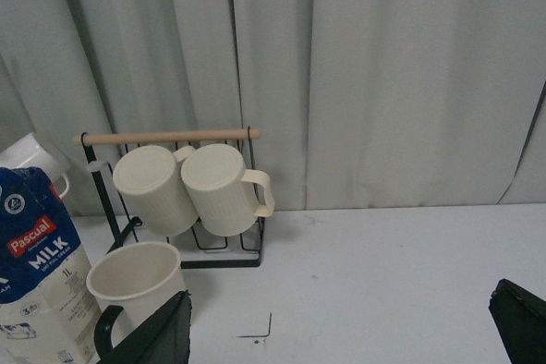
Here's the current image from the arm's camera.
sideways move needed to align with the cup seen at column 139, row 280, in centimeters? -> 19.7 centimeters to the left, roughly.
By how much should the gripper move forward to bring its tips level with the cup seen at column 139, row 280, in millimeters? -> It's 263 millimeters.
